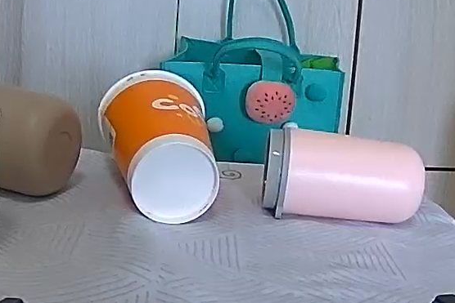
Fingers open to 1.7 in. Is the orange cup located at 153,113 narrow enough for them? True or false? False.
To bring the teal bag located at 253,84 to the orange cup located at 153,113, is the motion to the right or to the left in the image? Left.
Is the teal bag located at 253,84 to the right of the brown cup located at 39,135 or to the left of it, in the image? Right.
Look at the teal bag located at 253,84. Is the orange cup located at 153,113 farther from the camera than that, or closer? Closer.
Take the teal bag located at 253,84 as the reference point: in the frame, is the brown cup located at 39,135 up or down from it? Down.
